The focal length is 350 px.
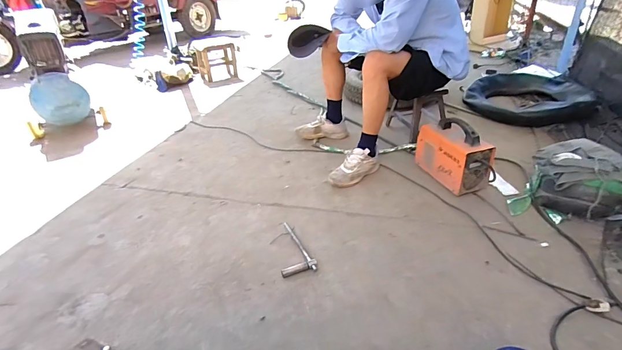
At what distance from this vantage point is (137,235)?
43.47 inches

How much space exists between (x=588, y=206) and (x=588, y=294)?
0.303 m

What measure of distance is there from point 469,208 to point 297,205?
58.0 centimetres

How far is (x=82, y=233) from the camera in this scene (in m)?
1.108

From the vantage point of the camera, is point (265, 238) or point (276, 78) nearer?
point (265, 238)

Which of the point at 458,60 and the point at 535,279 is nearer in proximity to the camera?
the point at 535,279

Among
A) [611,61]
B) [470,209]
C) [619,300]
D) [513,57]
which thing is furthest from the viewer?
[513,57]

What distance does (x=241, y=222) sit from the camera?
1161 mm

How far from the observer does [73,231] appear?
1.121 meters

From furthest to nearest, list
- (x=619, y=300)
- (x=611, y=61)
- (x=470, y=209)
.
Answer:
(x=611, y=61) > (x=470, y=209) > (x=619, y=300)

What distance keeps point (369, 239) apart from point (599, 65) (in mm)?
1435

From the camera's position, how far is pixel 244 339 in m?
0.813

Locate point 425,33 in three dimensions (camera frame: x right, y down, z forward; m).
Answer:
(0.397, -0.489, 1.209)

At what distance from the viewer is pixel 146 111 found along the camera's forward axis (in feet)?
6.368

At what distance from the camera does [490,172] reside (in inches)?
46.98

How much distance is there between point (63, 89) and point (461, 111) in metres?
1.886

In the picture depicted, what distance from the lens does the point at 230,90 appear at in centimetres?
221.5

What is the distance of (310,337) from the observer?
818 mm

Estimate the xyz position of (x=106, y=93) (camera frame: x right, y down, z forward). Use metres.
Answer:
(-1.191, -0.472, 2.030)

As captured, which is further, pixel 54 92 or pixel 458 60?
pixel 54 92

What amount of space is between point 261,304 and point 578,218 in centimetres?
98.4

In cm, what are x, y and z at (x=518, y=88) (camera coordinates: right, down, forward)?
(103.3, -42.9, 173.5)

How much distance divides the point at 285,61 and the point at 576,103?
5.872 feet
